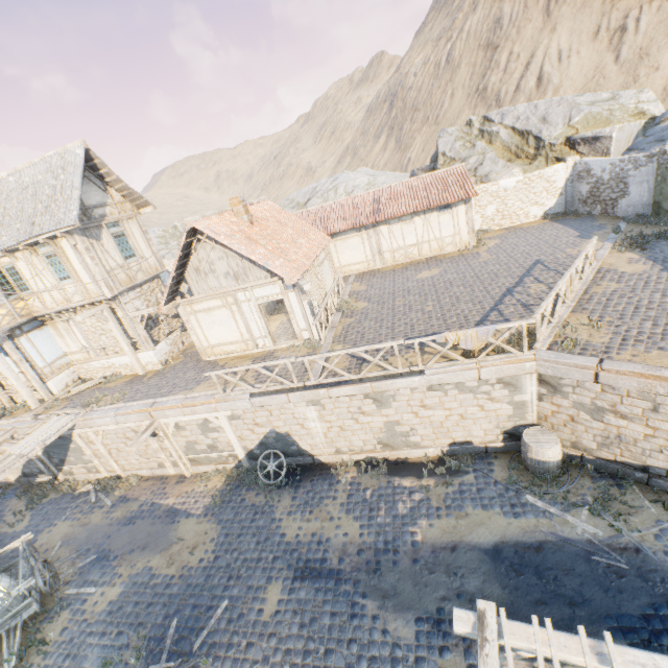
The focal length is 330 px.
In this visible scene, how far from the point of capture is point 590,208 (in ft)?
64.8

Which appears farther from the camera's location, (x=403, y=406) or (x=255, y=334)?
(x=255, y=334)

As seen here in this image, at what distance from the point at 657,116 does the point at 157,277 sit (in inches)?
1249

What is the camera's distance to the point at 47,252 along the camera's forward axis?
14.0 meters

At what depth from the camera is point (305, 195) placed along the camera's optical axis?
34.7 metres

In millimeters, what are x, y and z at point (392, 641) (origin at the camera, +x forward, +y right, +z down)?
(7336, 1295, 6751)

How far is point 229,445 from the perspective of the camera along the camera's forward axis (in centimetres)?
1302

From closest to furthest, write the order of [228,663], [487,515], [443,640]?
[443,640] → [228,663] → [487,515]

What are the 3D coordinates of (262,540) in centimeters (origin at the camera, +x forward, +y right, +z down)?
(1038, -222, 640)

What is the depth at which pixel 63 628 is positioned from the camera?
31.5 feet

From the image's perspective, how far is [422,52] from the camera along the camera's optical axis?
63594mm

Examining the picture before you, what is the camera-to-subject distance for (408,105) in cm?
5881

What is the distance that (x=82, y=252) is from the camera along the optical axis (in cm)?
1382

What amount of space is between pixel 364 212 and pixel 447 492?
641 inches

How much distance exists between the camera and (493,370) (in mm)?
9562

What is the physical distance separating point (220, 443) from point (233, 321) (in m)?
5.04

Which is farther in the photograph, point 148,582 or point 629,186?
point 629,186

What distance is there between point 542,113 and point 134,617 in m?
33.9

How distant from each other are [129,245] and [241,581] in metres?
14.9

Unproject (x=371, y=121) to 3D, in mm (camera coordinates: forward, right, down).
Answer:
(72125, 8001, -45867)

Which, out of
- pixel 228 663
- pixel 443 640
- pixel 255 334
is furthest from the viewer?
pixel 255 334

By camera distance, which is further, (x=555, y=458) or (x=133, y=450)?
(x=133, y=450)

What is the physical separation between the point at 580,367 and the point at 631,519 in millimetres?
3803
